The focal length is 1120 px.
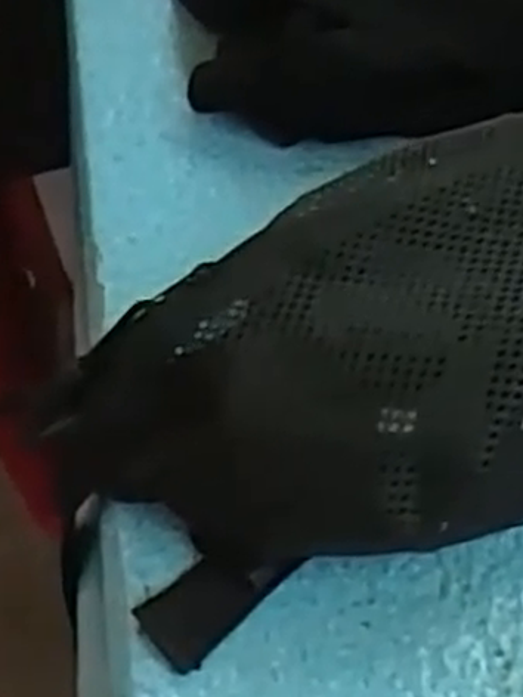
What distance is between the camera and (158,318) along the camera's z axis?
14.06 inches

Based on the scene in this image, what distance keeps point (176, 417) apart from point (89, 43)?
277 millimetres

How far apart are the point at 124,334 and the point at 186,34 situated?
0.819 feet

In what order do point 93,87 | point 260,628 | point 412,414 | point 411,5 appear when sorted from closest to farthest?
point 412,414 → point 260,628 → point 411,5 → point 93,87

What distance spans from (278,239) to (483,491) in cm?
10.2

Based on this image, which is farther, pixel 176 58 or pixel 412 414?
pixel 176 58

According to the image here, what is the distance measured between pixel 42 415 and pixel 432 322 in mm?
133

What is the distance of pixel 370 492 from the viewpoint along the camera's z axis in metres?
0.32

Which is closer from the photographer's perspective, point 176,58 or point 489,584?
point 489,584

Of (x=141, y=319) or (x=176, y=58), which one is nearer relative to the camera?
(x=141, y=319)

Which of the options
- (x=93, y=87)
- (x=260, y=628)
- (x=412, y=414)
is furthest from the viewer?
(x=93, y=87)

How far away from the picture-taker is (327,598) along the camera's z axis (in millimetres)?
359

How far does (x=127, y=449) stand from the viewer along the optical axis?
0.36m

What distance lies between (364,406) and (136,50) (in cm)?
29.6

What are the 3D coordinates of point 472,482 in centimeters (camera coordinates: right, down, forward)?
(5.9, 3.7, 31.5)

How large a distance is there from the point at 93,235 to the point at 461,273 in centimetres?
18.7

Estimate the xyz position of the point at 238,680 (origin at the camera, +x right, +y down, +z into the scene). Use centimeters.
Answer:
(-0.6, 9.8, 34.4)

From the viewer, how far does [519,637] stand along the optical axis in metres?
0.35

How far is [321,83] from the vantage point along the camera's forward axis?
486 mm

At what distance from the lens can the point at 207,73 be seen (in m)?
0.49

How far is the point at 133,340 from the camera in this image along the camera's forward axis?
14.17 inches

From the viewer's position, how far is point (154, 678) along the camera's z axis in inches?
13.49

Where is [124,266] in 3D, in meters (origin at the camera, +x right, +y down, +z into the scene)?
(-0.055, -0.034, 0.459)
